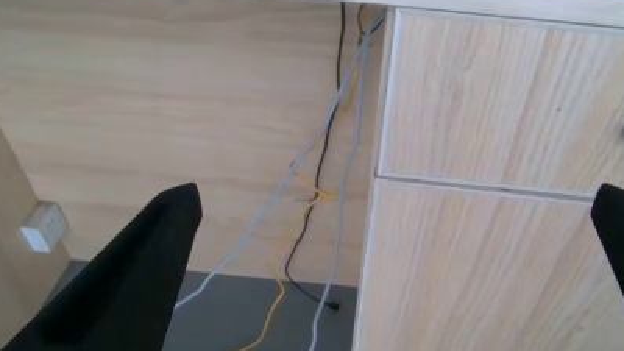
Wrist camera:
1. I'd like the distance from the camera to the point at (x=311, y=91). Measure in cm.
97.8 centimeters
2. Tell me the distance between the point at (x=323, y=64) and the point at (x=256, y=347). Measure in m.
0.686 meters
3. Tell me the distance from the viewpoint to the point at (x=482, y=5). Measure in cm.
29.5 centimeters
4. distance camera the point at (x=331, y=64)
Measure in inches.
36.8 inches
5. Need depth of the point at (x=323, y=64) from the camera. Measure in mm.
938 millimeters
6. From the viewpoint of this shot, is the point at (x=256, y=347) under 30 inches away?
no
